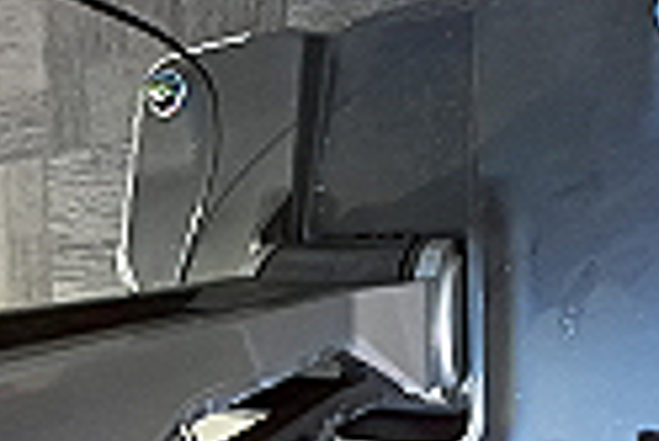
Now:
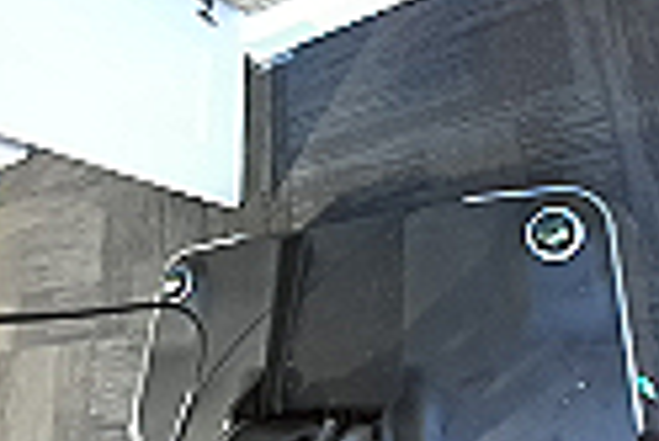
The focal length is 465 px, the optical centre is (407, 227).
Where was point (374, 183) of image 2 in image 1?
[396, 4]
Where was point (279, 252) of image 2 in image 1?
[301, 53]
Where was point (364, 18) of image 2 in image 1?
out of view
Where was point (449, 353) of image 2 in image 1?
[541, 160]
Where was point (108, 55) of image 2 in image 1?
out of view
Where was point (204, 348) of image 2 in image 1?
[209, 169]
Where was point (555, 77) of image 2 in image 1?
out of view
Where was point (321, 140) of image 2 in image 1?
out of view
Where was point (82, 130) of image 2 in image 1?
out of view
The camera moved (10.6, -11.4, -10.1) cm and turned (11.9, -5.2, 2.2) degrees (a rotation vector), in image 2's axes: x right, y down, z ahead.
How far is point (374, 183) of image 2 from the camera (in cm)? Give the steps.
Match in image 1: (396, 4)
Lens distortion: small
With the camera's turn undone = (396, 4) rotated by (-11.9, 5.2, -2.2) degrees = (431, 113)
Parallax in y = 113 - 183 = -70 px
Pixels from centre = 113 - 227 = -114 px
Depth = (focal length × move down - pixels from centre × move ahead) / parallax = (465 × (-11.4) - (-114) × (-10.1)) / (-70) = (-5301 - 1151.4) / (-70) = -6452.4 / (-70) = 92.2 cm
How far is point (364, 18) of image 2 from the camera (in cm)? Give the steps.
Match in image 1: out of view, so can't triangulate
Estimated depth ≈ 100.4 cm
